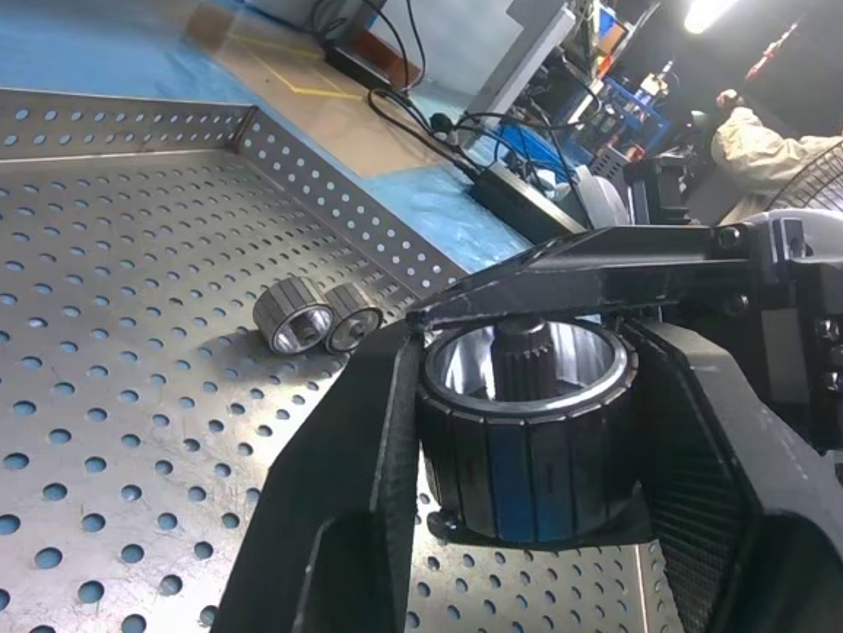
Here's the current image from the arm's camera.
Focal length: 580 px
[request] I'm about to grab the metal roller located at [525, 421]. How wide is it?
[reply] 3.1 centimeters
